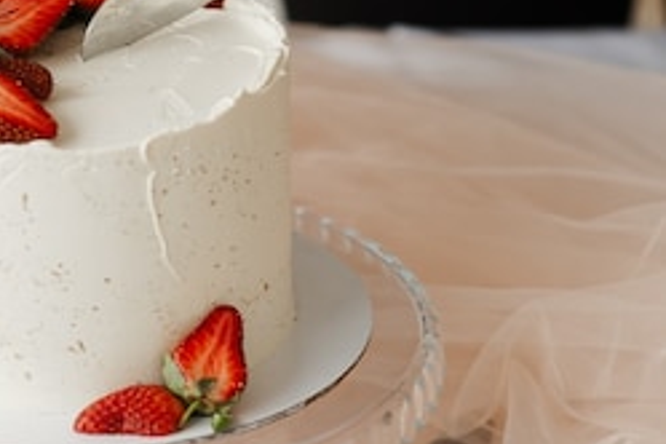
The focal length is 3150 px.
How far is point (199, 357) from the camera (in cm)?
119.7
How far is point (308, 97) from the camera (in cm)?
156.7
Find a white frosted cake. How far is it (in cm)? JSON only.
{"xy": [65, 220], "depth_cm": 118.7}
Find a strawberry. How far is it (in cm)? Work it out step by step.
Position in the image: (209, 365)
Endpoints: (212, 426), (223, 303)
Apparent size = sqrt((223 - 212)^2 + (426 - 303)^2) = 123 px
Physical size ≈ 4.7 cm
Depth = focal length * physical size / apparent size = 3150 * 4.7 / 123 = 120.4 cm
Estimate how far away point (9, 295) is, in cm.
120.0
